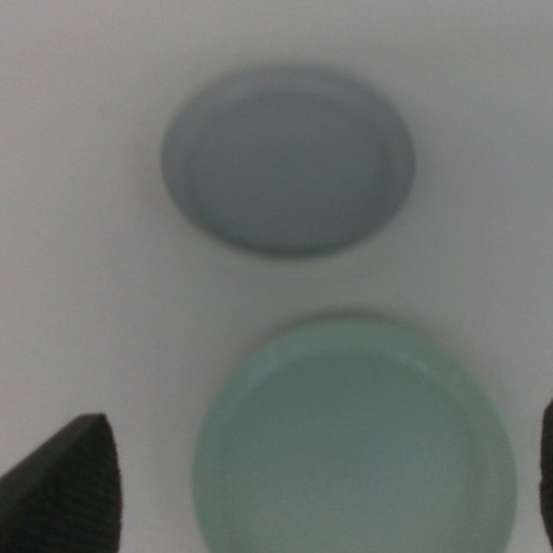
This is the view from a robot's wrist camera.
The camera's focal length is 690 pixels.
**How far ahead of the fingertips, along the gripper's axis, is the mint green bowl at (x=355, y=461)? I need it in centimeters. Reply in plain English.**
Ignoring sideways offset, the mint green bowl at (x=355, y=461) is ahead of the fingertips along the gripper's axis by 25.3 centimeters.

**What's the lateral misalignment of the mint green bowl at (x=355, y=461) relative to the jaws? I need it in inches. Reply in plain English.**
I need to move sideways to line up with the mint green bowl at (x=355, y=461), and the move is 0.9 inches right.

